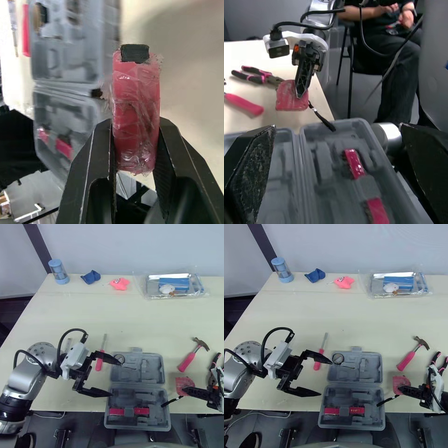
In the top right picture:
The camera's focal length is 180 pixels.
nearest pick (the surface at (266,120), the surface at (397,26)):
surface at (266,120)
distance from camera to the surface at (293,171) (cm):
23.8
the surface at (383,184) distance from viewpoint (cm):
23.5
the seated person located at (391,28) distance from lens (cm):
101.3
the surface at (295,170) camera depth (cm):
24.0
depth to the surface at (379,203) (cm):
21.1
